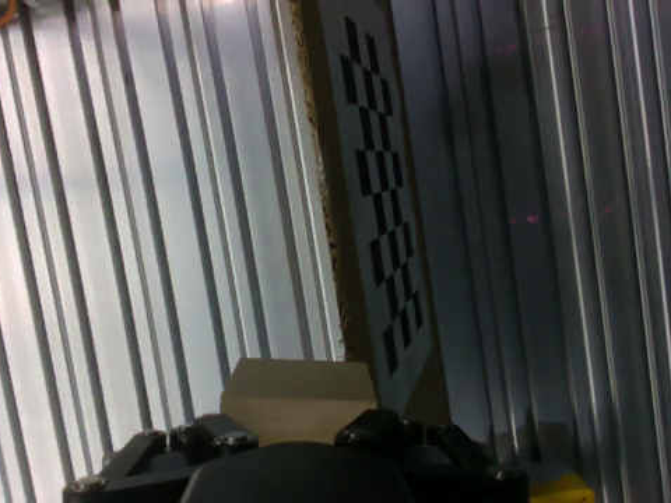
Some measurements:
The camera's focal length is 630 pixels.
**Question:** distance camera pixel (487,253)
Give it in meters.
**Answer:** 0.598 meters

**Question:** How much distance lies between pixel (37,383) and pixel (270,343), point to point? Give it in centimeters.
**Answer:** 21.9 centimeters

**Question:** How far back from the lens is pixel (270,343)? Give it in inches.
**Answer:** 23.2 inches

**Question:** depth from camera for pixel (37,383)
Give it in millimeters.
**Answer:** 576 millimeters

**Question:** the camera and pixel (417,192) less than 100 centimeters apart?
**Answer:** Yes

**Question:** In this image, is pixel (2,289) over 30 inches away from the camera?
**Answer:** No

